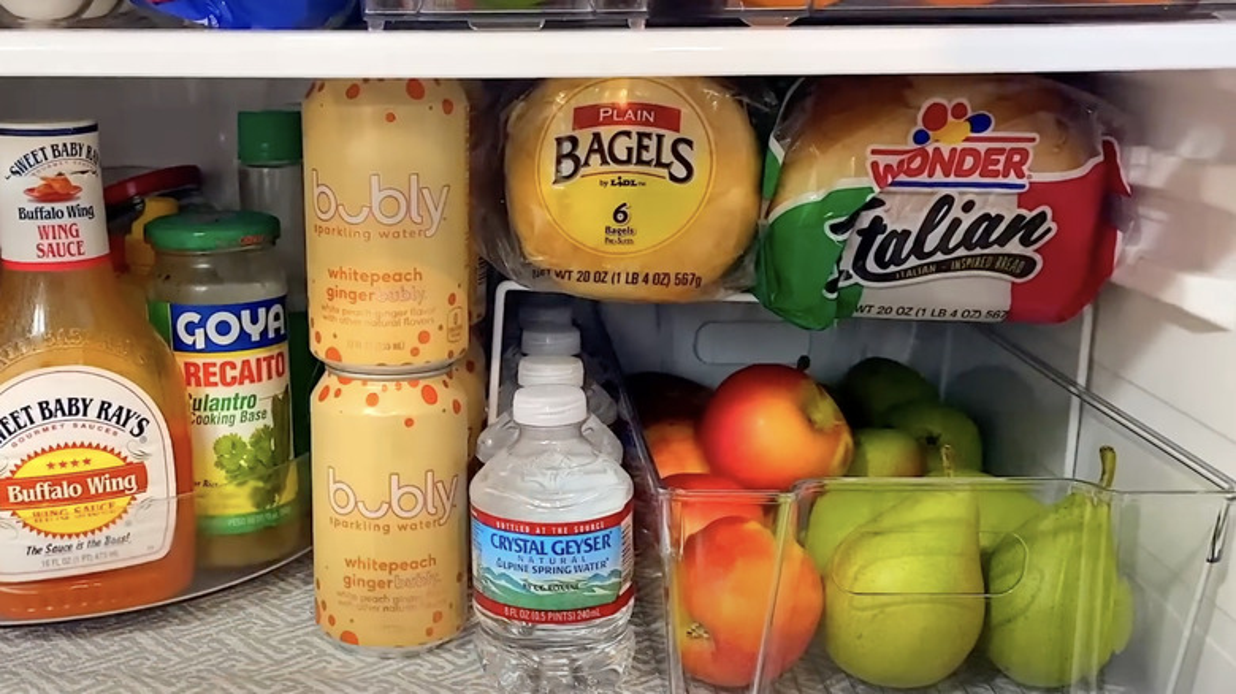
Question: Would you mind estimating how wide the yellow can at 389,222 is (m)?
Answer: 0.064 m

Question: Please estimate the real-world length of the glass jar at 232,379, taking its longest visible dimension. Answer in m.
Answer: 0.155 m

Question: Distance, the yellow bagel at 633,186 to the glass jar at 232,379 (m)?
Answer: 0.196 m

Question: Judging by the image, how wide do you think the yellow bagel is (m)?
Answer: 0.104 m

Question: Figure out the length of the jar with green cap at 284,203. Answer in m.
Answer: 0.184 m

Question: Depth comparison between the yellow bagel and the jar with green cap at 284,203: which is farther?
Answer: the jar with green cap

